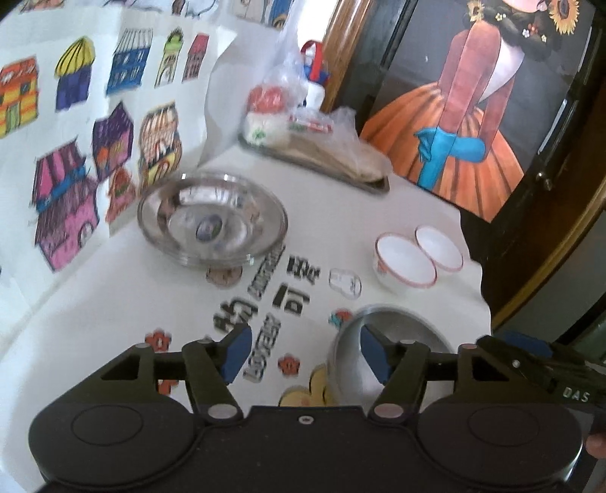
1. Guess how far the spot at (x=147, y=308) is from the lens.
217 mm
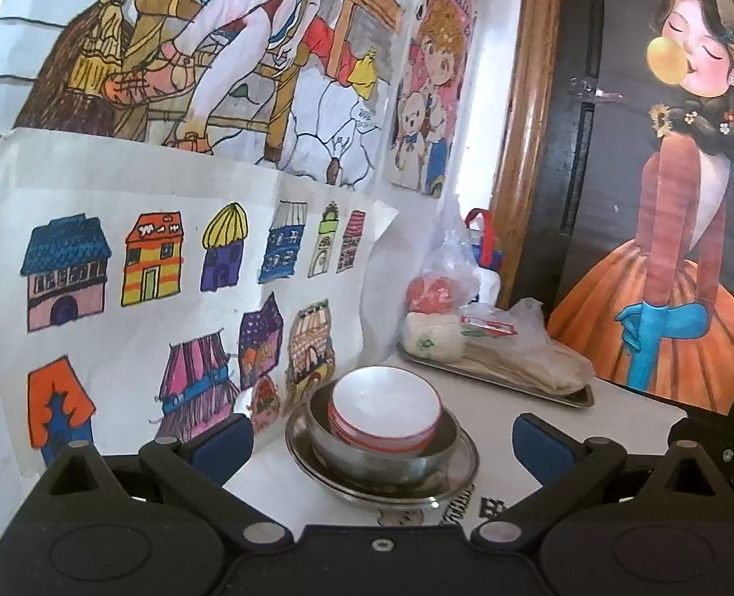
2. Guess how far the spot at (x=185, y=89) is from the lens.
177 mm
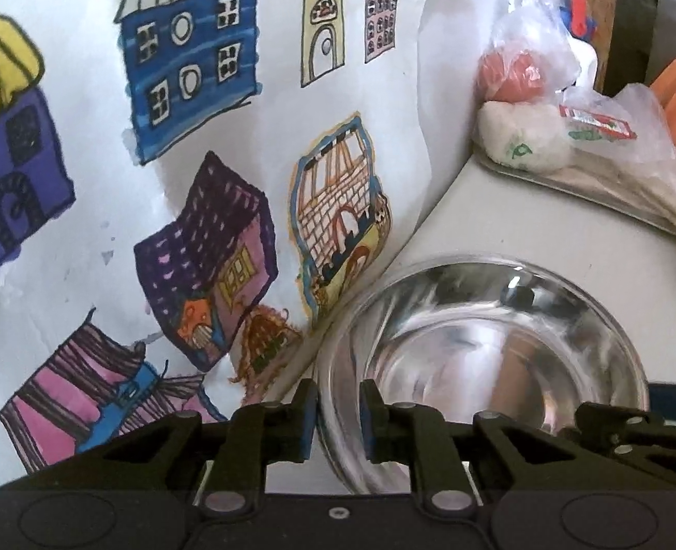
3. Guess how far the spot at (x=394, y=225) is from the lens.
237 mm
